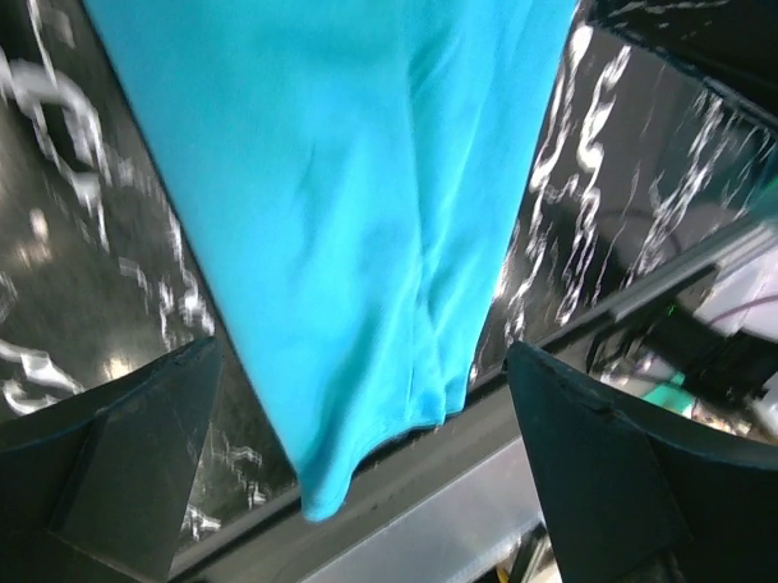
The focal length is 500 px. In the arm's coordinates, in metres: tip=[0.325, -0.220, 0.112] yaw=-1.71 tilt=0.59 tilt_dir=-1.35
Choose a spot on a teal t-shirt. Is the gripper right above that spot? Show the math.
Teal t-shirt: at (339, 119)
Going straight down, the gripper lands at: (264, 225)
Error right in the image ≈ 0.035 m
Error up in the image ≈ 0.036 m
Image right, in the arm's axes = (cos(yaw), sin(yaw)) = (cos(-1.71), sin(-1.71)) = (-0.139, -0.990)
Image up, in the arm's axes = (-sin(yaw), cos(yaw)) = (0.990, -0.139)
Move = error right * image right + error up * image up = 0.035 * (-0.139, -0.990) + 0.036 * (0.990, -0.139) = (0.031, -0.040) m
Goal = tip + move = (0.325, -0.220) + (0.031, -0.040) = (0.356, -0.260) m
Length of the move = sqrt(0.031^2 + (-0.040)^2) = 0.051 m
Lined up (within 0.02 m)? 0.051 >= 0.02, so no
